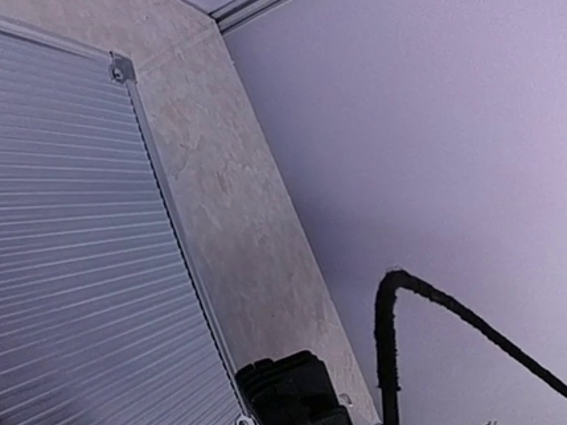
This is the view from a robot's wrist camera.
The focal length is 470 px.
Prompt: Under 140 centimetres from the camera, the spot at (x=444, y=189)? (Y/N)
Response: Y.

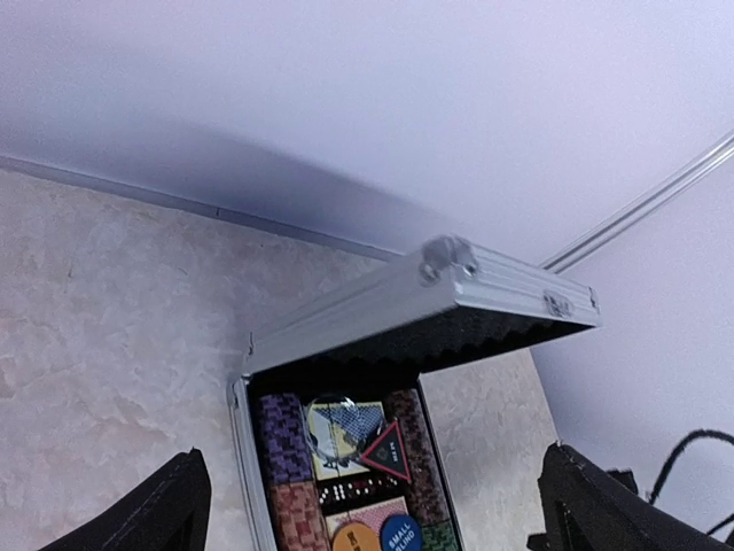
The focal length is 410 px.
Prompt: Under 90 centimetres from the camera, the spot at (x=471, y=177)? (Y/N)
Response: Y.

